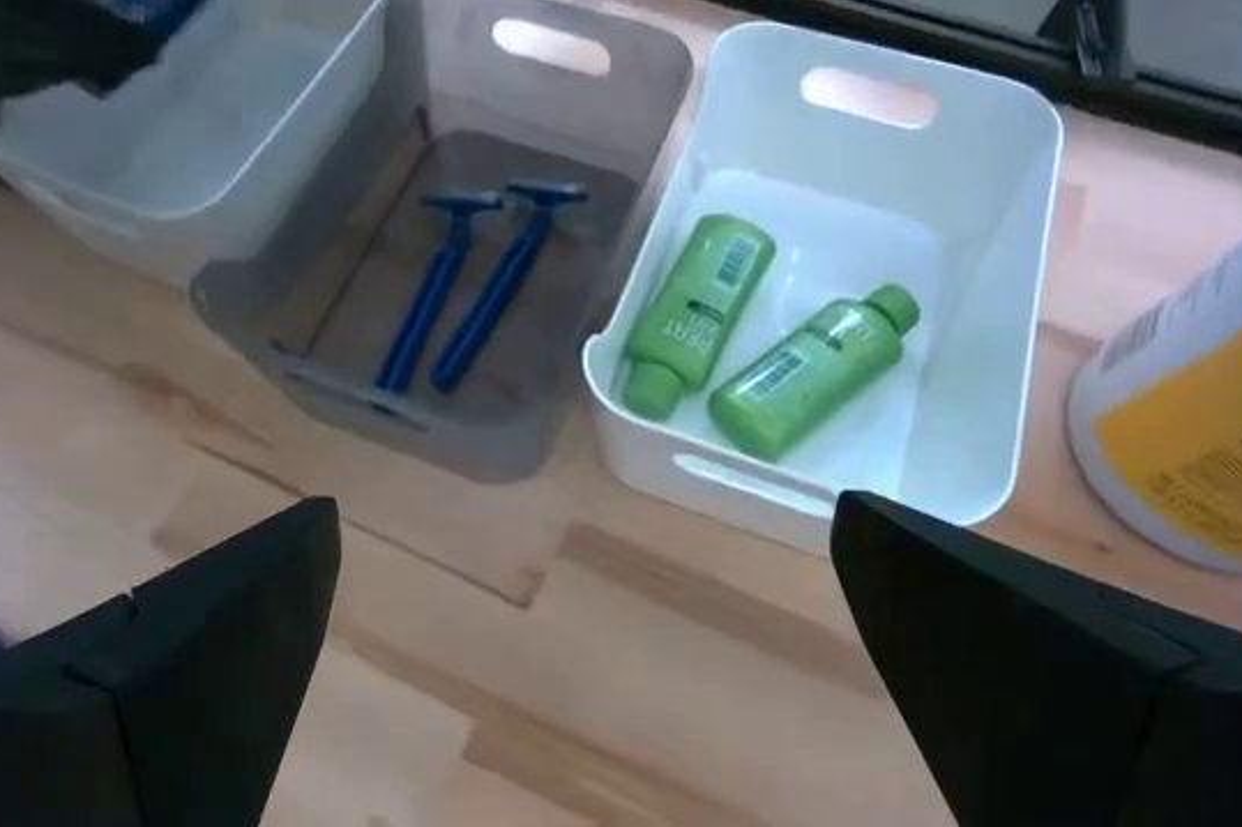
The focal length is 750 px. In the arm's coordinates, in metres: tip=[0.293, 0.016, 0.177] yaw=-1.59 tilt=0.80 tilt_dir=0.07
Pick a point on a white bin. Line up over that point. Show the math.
White bin: at (164, 167)
Spot straight below the gripper: (607, 672)
Gap right in the image ≈ -0.223 m
Gap up in the image ≈ 0.253 m
Image right, in the arm's axes = (cos(yaw), sin(yaw)) = (cos(-1.59), sin(-1.59)) = (-0.019, -1.000)
Image up, in the arm's axes = (-sin(yaw), cos(yaw)) = (1.000, -0.019)
Move = gap right * image right + gap up * image up = -0.223 * (-0.019, -1.000) + 0.253 * (1.000, -0.019) = (0.257, 0.218) m
Goal = tip + move = (0.293, 0.016) + (0.257, 0.218) = (0.550, 0.234) m
Distance to move = sqrt(0.257^2 + 0.218^2) = 0.337 m
Lined up to begin with (within 0.02 m)? 0.337 >= 0.02, so no
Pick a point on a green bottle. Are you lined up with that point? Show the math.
Green bottle: at (800, 381)
Spot straight below the gripper: (607, 672)
Gap right in the image ≈ 0.081 m
Gap up in the image ≈ 0.108 m
Image right, in the arm's axes = (cos(yaw), sin(yaw)) = (cos(-1.59), sin(-1.59)) = (-0.019, -1.000)
Image up, in the arm's axes = (-sin(yaw), cos(yaw)) = (1.000, -0.019)
Move = gap right * image right + gap up * image up = 0.081 * (-0.019, -1.000) + 0.108 * (1.000, -0.019) = (0.106, -0.083) m
Goal = tip + move = (0.293, 0.016) + (0.106, -0.083) = (0.399, -0.067) m
Distance to move = sqrt(0.106^2 + (-0.083)^2) = 0.135 m
Lined up (within 0.02 m)? 0.135 >= 0.02, so no
